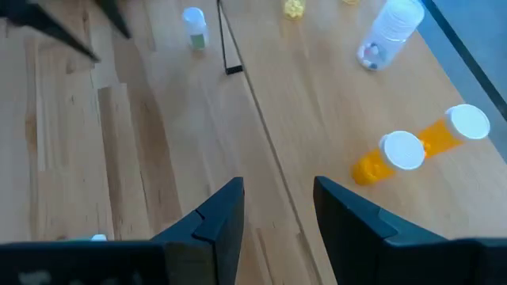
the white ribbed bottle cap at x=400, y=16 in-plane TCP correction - 4.1 inches to the right, 3.1 inches up
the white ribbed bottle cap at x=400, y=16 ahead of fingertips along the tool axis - 5.3 inches
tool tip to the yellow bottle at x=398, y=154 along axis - 2.1 inches
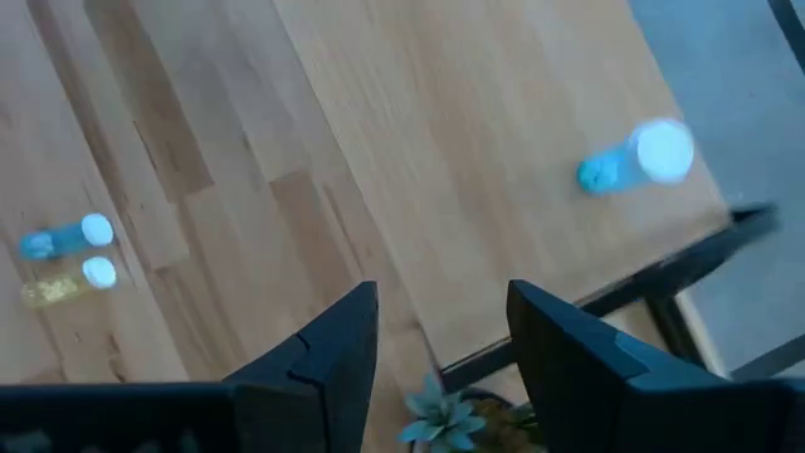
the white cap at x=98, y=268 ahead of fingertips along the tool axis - 8.3 inches
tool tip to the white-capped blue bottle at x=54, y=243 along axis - 8.6 inches
